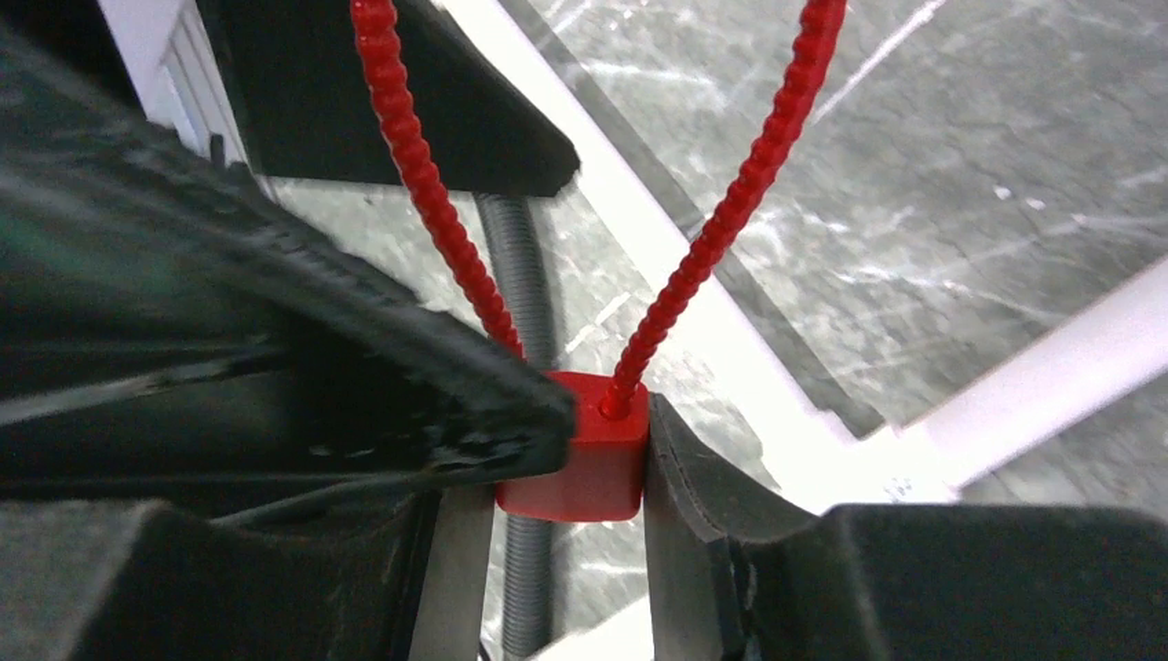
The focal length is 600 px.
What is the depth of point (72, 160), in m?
0.046
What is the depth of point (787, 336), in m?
0.254
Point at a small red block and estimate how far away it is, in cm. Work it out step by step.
Location: (586, 495)
Edge pixels: (565, 520), (584, 373)
Size in pixels = √((584 − 565)² + (520 − 373)²) = 148 px
Actual size ≈ 3.2 cm
Distance from the camera = focal length × actual size ÷ size in pixels = 600 × 3.2 ÷ 148 = 13.0 cm
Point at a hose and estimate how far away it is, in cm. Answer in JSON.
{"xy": [504, 212], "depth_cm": 31.9}
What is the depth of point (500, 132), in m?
0.134
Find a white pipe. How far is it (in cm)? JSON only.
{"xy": [1101, 354], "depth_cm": 17.4}
